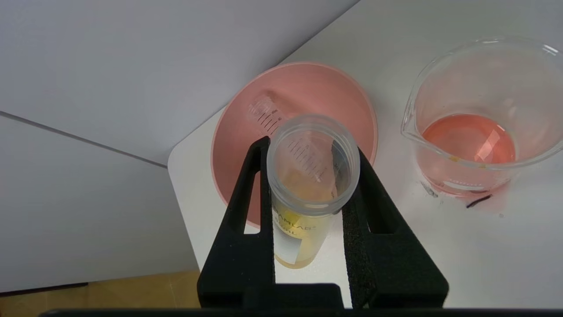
Give me the depth of the point at column 44, row 54.
0.228 m
Please determine how far apart the point at column 68, row 216 and the point at column 520, row 86 are.
0.525 m
Going by depth from the camera, is the point at column 125, row 233 the nearer one relative to the point at column 68, row 216? Reply YES or NO.
NO
The point at column 366, row 251 and the point at column 520, row 86: which one is nearer to the camera?
the point at column 366, row 251
Estimate how far from the lens the point at column 125, row 95 is.
0.293 m
Check: the point at column 562, row 193 nearer than 0.1 m to camera? Reply YES or NO.
NO
For the log: distance between the point at column 366, row 251 and the point at column 562, row 193?
0.238 m
